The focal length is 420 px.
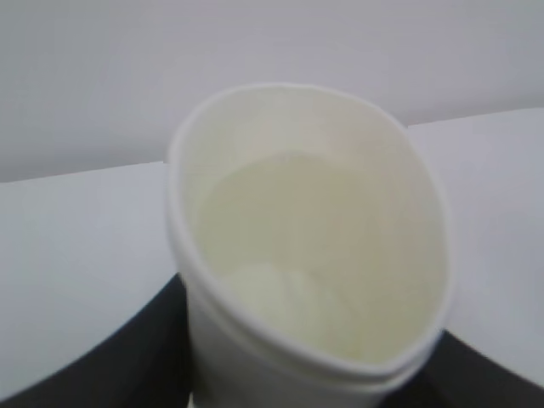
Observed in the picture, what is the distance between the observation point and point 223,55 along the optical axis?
0.269 m

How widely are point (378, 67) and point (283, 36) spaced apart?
0.262ft

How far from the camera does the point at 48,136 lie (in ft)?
0.889

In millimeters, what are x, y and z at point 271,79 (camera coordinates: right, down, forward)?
(0, -76, 289)

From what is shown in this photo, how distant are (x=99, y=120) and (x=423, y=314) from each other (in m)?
0.246

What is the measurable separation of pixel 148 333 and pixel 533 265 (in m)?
0.197

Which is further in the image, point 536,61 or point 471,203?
point 536,61

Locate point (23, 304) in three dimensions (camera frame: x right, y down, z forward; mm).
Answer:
(-107, 49, 182)

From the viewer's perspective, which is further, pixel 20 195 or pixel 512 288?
pixel 20 195

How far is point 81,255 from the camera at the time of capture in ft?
0.681

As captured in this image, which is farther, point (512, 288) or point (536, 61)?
point (536, 61)

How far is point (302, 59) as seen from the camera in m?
0.286

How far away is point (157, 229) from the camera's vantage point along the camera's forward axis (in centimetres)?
22.5

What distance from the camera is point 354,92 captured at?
315mm

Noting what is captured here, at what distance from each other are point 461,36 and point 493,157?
93 millimetres

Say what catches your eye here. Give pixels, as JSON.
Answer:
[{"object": "cup", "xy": [314, 239]}]

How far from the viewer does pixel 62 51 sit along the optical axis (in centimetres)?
24.2

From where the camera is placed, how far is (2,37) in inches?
8.99
